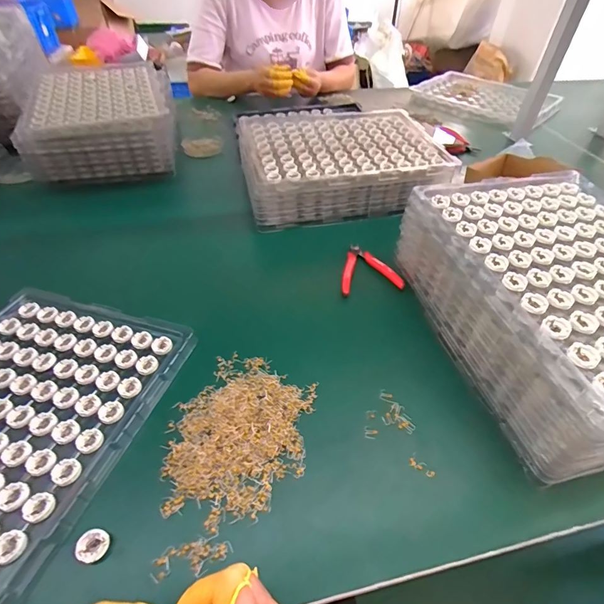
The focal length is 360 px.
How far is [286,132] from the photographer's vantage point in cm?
71.6

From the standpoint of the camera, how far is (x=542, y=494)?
32.6 cm

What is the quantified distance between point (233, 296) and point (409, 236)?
54.4 centimetres

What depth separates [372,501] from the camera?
12.65 inches

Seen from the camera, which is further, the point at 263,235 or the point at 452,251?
the point at 263,235

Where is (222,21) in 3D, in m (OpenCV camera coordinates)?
(-0.229, -0.814, 1.104)

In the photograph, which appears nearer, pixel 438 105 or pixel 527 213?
pixel 527 213

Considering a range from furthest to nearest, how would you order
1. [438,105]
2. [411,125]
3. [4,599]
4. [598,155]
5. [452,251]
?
[438,105], [598,155], [411,125], [452,251], [4,599]

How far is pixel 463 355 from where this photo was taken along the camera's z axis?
0.416m

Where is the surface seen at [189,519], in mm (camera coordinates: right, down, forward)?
(-99, 191, 310)

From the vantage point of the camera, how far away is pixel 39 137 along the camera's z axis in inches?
28.27

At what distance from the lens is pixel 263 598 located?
22.2 cm

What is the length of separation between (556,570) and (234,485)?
98.8cm

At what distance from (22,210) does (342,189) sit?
61.6 centimetres

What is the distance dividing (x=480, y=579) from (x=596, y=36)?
1.560 meters

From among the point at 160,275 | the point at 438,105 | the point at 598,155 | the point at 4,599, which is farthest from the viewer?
the point at 438,105

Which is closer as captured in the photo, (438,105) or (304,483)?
(304,483)

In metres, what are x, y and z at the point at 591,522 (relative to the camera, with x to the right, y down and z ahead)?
(0.260, 0.197, 0.305)

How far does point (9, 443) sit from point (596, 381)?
529 millimetres

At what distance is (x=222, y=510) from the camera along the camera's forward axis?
313mm

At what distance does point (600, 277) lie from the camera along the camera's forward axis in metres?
0.365

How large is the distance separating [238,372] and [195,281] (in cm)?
48.5

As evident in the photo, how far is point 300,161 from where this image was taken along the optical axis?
2.082 feet
